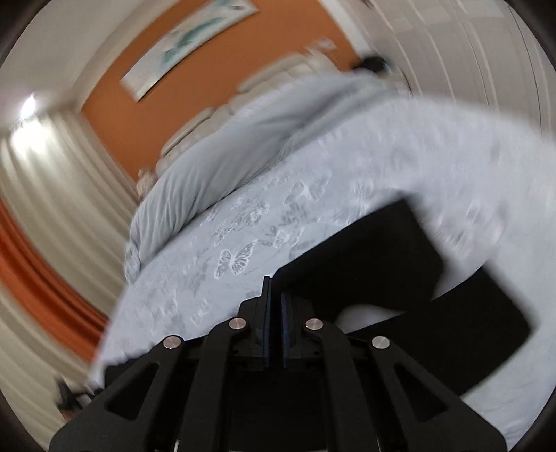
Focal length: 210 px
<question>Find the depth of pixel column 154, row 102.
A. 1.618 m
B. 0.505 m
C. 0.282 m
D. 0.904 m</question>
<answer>A. 1.618 m</answer>
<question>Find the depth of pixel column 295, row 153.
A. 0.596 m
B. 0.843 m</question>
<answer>B. 0.843 m</answer>
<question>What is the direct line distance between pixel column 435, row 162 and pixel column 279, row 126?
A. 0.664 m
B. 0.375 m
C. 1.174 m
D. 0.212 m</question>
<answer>A. 0.664 m</answer>
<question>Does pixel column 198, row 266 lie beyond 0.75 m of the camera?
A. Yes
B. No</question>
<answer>B. No</answer>
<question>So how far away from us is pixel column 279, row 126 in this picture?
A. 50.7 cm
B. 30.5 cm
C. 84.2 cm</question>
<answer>C. 84.2 cm</answer>
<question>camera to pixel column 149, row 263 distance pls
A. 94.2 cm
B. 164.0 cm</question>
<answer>A. 94.2 cm</answer>
